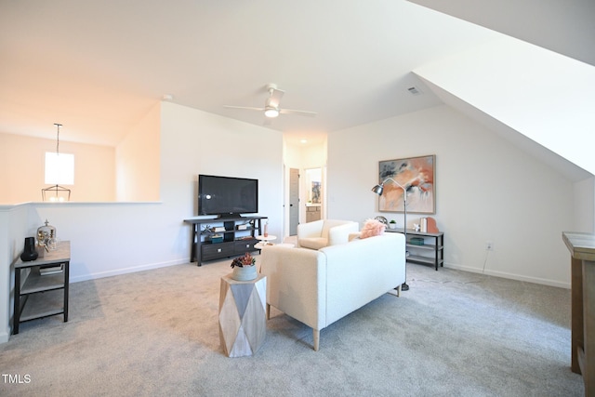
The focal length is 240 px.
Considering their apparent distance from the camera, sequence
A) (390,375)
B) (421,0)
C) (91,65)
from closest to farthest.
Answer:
(421,0), (390,375), (91,65)

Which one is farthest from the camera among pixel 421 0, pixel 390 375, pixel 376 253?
pixel 376 253

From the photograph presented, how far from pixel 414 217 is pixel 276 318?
3.19 metres

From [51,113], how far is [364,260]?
6007 mm

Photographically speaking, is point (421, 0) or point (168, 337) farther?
point (168, 337)

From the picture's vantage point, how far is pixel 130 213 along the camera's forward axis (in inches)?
146

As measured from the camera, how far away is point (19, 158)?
5832 mm

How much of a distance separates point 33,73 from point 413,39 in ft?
14.7

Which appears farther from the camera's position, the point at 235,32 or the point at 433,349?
the point at 235,32

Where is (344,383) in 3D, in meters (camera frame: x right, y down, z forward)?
(0.28, 1.10, 1.44)

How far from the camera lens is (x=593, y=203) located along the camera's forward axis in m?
2.20

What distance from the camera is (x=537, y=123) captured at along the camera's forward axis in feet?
7.46

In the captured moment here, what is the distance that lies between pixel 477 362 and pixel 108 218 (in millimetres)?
4446

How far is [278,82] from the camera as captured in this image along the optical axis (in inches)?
128

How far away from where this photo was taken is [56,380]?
146cm

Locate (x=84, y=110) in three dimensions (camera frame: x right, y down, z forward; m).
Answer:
(-3.81, -1.58, 4.34)

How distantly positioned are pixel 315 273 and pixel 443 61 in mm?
2747

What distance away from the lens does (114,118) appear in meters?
4.82

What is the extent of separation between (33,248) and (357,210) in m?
4.66

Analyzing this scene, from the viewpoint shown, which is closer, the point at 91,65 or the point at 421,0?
the point at 421,0

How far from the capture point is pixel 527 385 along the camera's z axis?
56.9 inches

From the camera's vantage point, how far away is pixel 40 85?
3.34m

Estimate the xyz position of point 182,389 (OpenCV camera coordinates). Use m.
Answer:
(-0.66, 1.09, 1.39)
